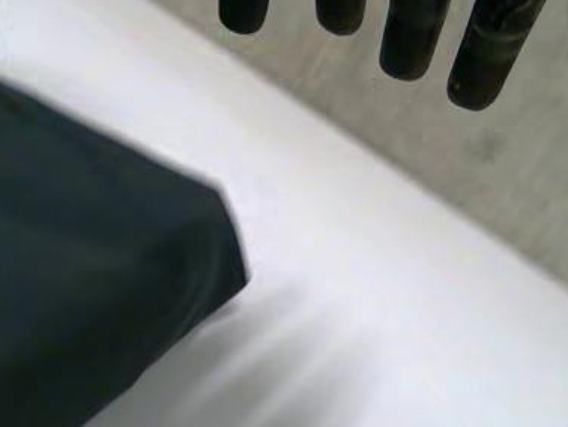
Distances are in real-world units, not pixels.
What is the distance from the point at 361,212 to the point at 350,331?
0.575 ft

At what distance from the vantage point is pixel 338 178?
21.69 inches

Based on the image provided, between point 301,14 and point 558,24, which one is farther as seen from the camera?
point 301,14

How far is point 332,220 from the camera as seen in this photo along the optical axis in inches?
18.24

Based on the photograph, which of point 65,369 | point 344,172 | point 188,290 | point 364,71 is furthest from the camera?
point 364,71

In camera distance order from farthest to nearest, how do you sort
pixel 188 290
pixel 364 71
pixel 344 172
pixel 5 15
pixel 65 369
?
pixel 364 71, pixel 344 172, pixel 5 15, pixel 188 290, pixel 65 369

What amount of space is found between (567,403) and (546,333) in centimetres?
9.1

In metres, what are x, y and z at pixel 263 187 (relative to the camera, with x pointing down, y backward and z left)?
(-0.020, -0.452, 0.016)

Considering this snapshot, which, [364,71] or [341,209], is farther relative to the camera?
[364,71]

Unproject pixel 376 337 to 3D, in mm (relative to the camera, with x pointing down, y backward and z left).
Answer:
(73, -354, -54)

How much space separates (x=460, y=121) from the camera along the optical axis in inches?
24.74

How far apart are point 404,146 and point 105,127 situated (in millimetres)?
359

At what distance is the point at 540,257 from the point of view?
2.034 feet

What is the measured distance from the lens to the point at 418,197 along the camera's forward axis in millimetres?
621

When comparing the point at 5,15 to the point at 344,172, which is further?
the point at 344,172

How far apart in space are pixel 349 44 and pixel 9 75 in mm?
383

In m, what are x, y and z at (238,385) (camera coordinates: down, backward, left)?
(0.078, -0.264, 0.021)

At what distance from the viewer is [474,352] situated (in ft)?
1.304

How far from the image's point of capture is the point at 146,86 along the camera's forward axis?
0.504m

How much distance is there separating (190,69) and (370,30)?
0.199 m

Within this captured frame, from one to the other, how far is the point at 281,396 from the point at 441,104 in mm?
443

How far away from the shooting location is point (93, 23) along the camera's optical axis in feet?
1.907

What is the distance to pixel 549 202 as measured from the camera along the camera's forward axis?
0.606 m
